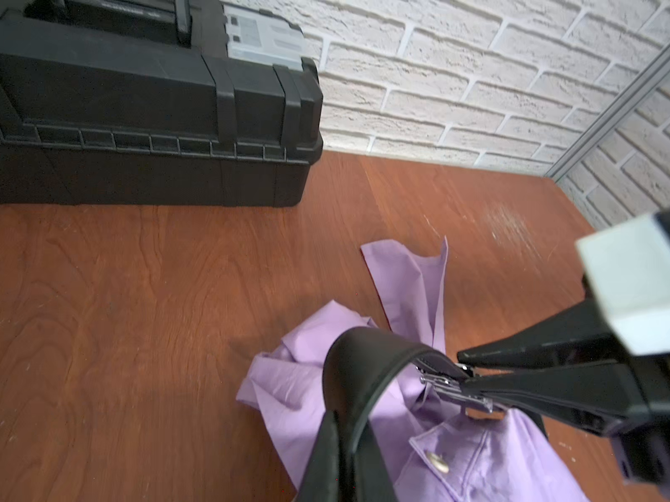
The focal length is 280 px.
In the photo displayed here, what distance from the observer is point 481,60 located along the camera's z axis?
544 mm

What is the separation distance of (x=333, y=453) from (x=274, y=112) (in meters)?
0.332

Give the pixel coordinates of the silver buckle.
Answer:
(451, 385)

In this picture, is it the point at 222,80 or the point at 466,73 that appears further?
the point at 466,73

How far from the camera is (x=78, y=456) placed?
24.3 centimetres

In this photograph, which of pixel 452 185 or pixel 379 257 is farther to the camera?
pixel 452 185

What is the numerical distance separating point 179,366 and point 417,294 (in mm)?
309

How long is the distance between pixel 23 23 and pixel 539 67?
77.4 cm

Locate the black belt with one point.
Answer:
(359, 360)

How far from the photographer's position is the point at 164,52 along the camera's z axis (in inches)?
11.36

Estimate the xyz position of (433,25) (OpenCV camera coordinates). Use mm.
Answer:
(169, -359, 484)

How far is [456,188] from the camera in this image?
0.632m

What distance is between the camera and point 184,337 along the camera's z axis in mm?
315

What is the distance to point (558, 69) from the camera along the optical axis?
1.916 feet

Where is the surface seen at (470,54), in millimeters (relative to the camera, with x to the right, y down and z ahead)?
(257, -347, 531)

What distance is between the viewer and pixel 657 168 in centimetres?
61.2

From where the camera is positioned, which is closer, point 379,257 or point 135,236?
point 135,236

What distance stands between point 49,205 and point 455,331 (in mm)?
554

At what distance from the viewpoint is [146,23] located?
32.4 cm
